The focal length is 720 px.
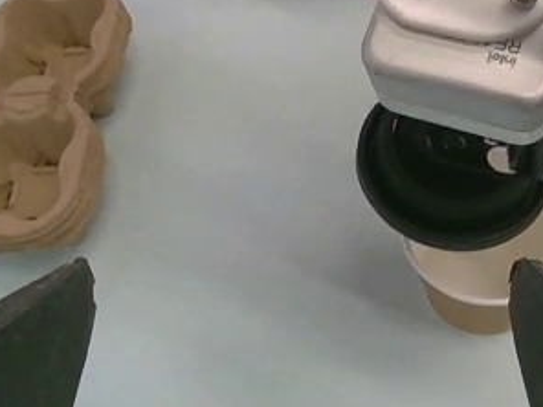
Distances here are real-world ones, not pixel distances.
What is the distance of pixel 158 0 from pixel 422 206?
0.375 metres

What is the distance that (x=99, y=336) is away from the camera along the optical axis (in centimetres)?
46.1

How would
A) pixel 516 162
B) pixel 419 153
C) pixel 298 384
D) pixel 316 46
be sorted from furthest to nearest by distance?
pixel 316 46, pixel 298 384, pixel 419 153, pixel 516 162

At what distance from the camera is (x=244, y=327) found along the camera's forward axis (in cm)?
44.4

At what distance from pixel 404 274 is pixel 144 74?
263mm

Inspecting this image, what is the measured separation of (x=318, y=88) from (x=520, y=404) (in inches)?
10.15

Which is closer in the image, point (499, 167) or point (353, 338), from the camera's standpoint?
point (499, 167)

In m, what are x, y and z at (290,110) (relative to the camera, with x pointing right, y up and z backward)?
(0.014, 0.067, -0.518)

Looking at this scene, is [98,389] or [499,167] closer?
[499,167]

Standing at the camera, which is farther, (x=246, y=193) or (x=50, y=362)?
(x=246, y=193)

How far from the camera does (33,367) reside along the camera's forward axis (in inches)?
4.73

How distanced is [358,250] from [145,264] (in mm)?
141

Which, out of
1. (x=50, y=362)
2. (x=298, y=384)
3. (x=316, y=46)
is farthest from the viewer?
(x=316, y=46)

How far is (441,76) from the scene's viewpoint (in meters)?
0.147

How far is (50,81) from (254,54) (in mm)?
152

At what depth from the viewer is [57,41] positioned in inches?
22.06

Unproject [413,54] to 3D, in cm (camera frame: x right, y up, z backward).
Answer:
(3.0, 3.2, -15.0)

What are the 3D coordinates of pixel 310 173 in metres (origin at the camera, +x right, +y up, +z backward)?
(0.027, 0.021, -0.489)

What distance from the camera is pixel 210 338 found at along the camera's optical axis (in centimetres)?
44.5

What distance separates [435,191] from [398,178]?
0.056 ft

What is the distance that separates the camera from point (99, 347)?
1.502 feet

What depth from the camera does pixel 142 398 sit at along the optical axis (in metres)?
0.435

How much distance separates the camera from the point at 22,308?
0.119 meters
